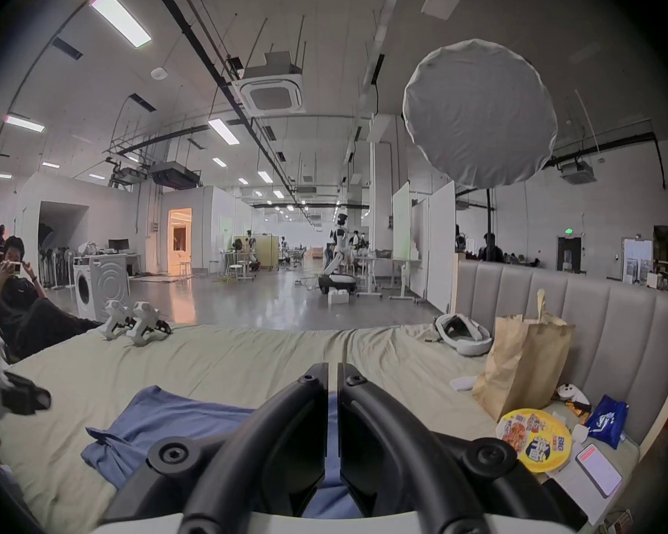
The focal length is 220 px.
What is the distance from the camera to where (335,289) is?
3.980 meters

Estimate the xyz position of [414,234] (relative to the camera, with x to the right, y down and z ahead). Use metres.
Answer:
(1.552, -0.644, 4.066)

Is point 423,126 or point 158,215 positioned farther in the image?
point 158,215

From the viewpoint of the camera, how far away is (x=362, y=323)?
2653 millimetres

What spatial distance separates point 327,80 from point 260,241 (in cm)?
504.7

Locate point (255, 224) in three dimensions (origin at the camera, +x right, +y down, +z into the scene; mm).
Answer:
(-2666, -1473, 7177)

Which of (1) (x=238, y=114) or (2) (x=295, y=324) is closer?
(2) (x=295, y=324)

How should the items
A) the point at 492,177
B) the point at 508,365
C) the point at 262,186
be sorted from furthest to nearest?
the point at 262,186 > the point at 492,177 > the point at 508,365

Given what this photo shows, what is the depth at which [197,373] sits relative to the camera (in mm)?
554

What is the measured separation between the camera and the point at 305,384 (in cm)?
8.2

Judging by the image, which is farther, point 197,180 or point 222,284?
point 197,180

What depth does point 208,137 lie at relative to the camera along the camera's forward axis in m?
5.385

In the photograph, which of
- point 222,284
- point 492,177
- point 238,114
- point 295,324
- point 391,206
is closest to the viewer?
point 492,177

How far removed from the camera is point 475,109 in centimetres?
74.5

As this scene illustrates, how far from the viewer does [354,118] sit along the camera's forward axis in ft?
17.698

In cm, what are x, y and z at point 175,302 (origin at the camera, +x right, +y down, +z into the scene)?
(-292.7, 62.6, 336.8)

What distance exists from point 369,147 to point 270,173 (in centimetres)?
347.0

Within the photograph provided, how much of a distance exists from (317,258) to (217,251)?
3.323 m

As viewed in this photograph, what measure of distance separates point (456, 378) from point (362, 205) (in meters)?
6.928

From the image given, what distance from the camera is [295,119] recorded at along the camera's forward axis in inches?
223.74

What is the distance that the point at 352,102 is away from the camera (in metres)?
4.713

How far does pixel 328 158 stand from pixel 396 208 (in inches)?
162.45

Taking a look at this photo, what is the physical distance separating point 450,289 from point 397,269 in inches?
111.60
